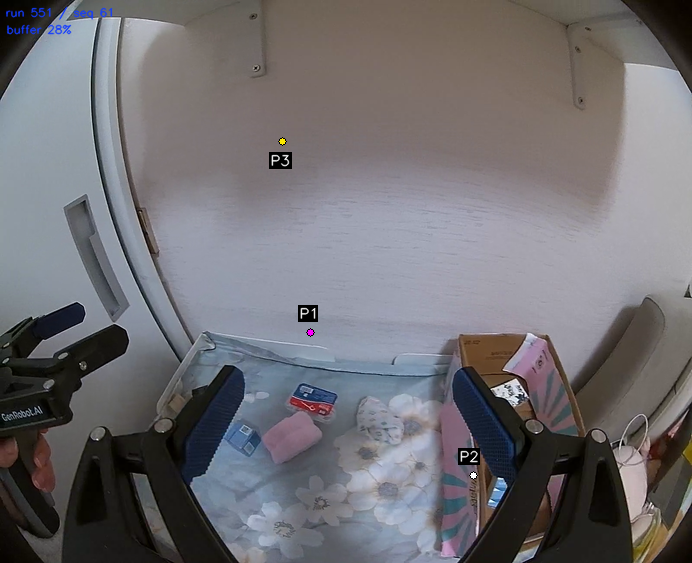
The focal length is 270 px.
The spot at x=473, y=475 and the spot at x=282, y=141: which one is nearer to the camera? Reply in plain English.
the spot at x=473, y=475
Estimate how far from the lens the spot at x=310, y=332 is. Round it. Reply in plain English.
The depth is 0.42 meters.
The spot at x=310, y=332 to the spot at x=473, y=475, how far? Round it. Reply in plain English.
Approximately 0.31 meters.
